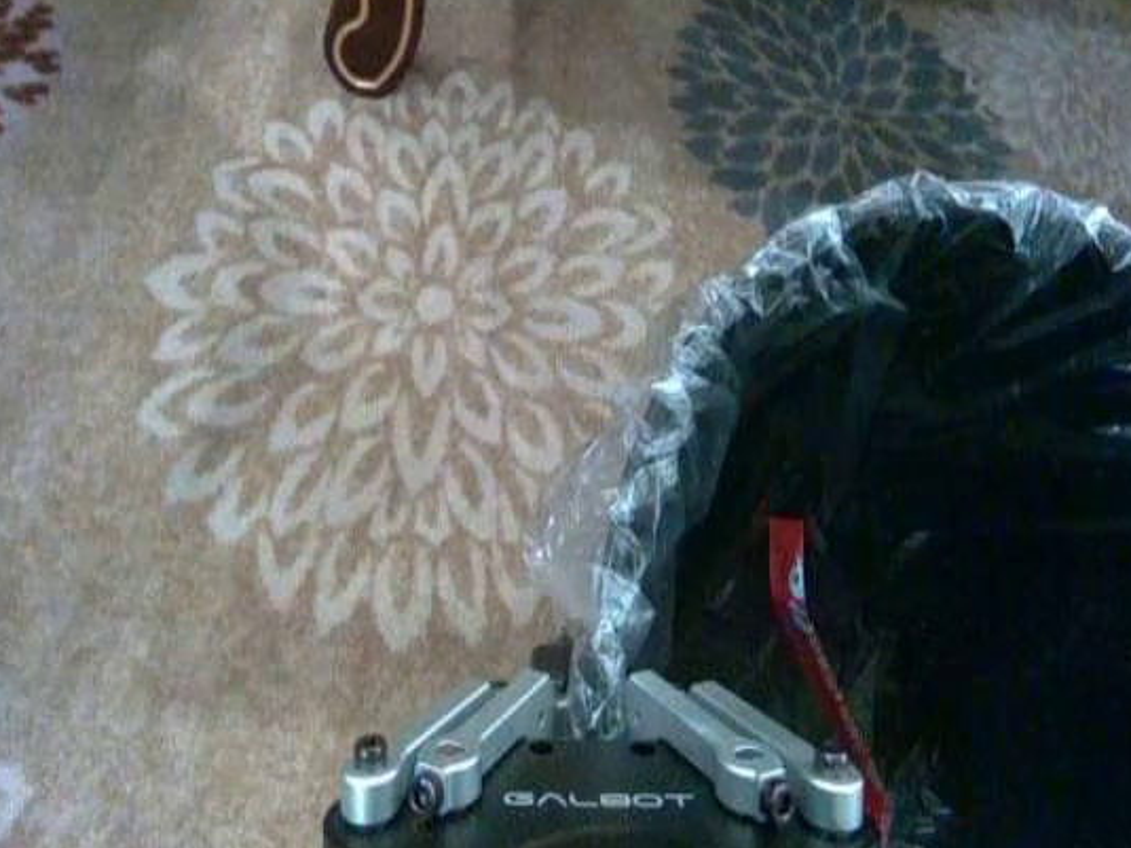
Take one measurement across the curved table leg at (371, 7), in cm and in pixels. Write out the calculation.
Actual span ≈ 8.3 cm
Edges: (332, 7), (423, 7)
Apparent span = 423 - 332 = 91 px
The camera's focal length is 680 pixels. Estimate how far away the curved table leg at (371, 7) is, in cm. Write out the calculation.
Depth = focal length · actual span / apparent span = 680 · 8.3 / 91 = 62.0 cm
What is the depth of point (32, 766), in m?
0.400
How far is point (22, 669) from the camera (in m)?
0.419
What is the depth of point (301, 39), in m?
0.670
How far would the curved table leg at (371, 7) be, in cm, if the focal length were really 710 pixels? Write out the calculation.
Depth = focal length · actual span / apparent span = 710 · 8.3 / 91 = 64.8 cm
